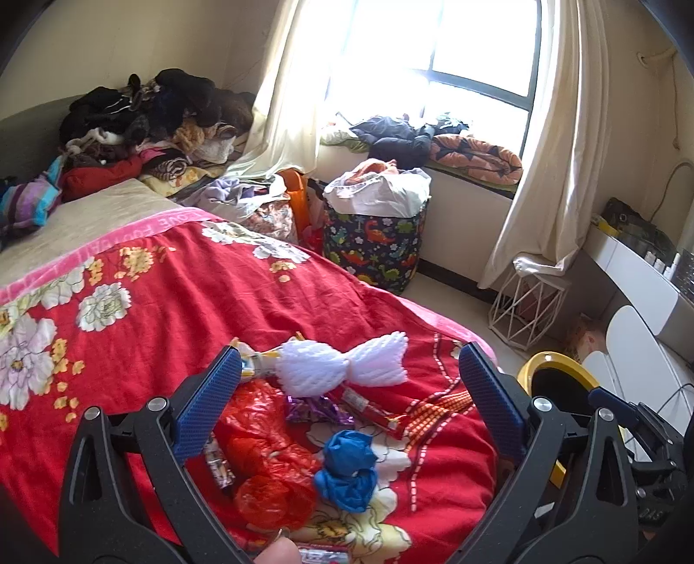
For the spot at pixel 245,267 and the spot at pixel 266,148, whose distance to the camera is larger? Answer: spot at pixel 266,148
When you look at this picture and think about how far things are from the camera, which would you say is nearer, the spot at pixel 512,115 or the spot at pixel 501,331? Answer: spot at pixel 501,331
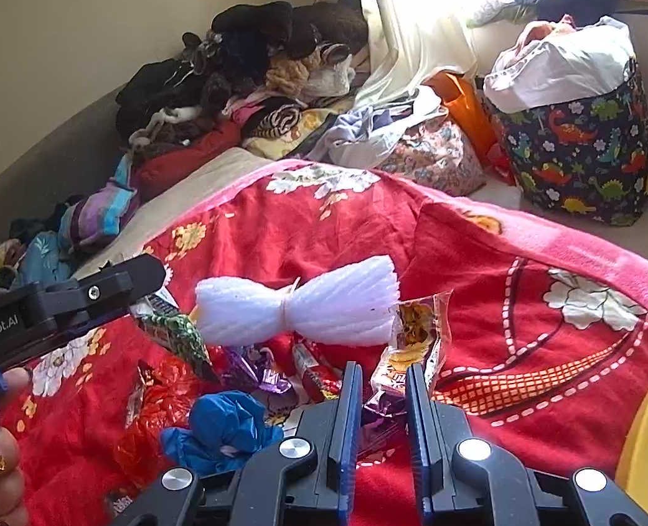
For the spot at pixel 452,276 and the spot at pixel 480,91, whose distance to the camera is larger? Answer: spot at pixel 480,91
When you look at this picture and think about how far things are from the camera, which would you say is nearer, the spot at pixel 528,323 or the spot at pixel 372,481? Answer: spot at pixel 372,481
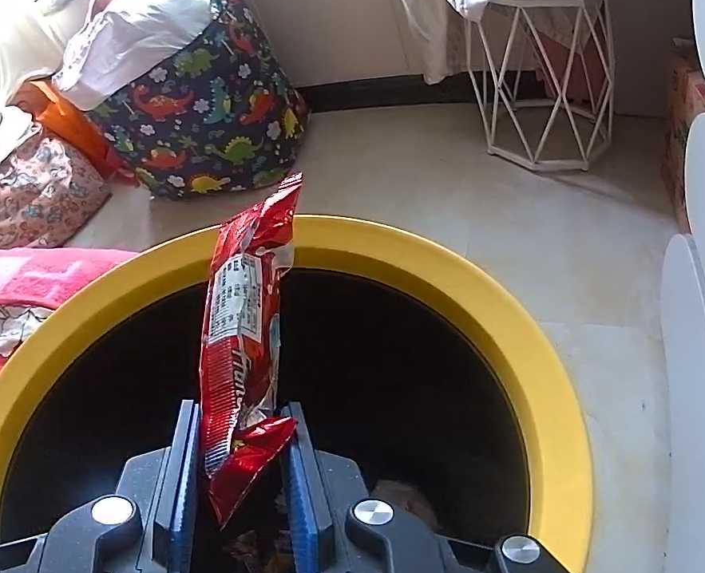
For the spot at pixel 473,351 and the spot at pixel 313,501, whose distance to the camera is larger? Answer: spot at pixel 473,351
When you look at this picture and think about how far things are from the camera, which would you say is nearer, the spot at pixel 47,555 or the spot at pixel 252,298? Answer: spot at pixel 47,555
